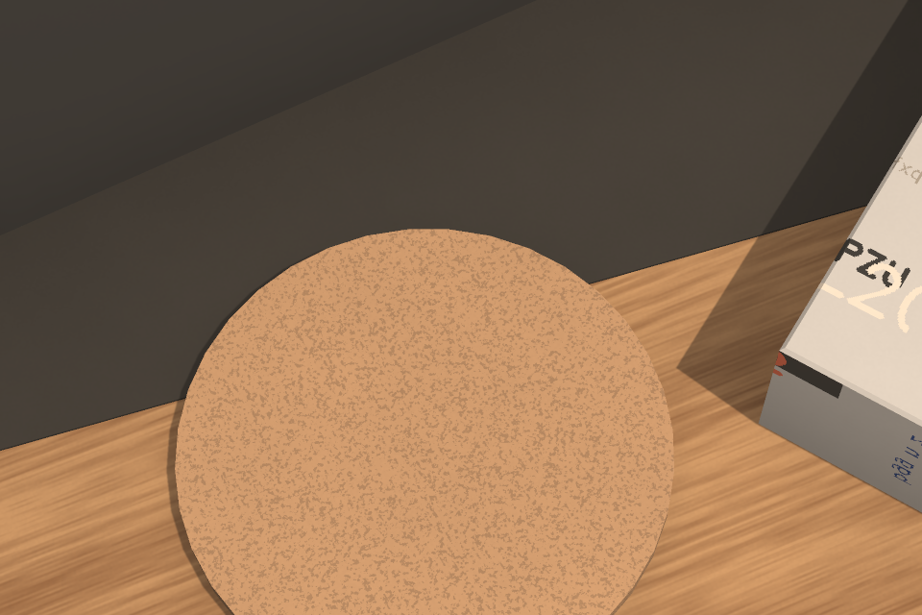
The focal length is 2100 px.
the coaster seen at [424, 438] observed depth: 43.7 cm.
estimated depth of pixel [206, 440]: 43.7 cm.
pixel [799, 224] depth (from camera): 46.2 cm.
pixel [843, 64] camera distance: 47.9 cm.
